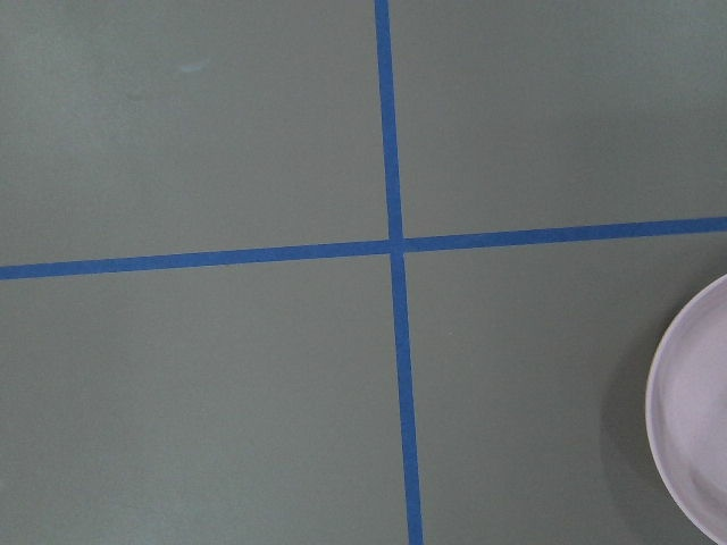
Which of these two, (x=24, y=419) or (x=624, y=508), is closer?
(x=624, y=508)

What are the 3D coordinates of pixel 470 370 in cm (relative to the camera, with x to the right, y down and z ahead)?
(7.5, 6.7, 36.8)

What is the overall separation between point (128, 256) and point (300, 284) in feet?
0.425

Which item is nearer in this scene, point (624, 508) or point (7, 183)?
point (624, 508)

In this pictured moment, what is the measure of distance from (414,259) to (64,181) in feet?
0.877

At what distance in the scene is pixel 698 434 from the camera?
0.350 meters

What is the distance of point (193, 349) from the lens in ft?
1.257

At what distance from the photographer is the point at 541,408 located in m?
0.363

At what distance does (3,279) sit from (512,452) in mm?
393

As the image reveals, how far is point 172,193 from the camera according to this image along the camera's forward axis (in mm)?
387

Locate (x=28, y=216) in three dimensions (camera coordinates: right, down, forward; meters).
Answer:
(-0.251, -0.044, 0.395)

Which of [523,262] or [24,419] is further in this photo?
[24,419]

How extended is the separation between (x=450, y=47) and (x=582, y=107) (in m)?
0.101

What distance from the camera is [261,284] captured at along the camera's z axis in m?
0.381

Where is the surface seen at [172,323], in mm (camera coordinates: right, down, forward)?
(-140, 35, 385)

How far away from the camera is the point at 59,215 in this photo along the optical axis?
393mm

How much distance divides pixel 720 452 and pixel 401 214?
266mm

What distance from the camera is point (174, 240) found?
1.267 ft

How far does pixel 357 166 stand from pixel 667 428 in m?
0.275

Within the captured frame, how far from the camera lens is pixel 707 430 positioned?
0.349m

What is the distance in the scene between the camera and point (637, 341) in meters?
0.360
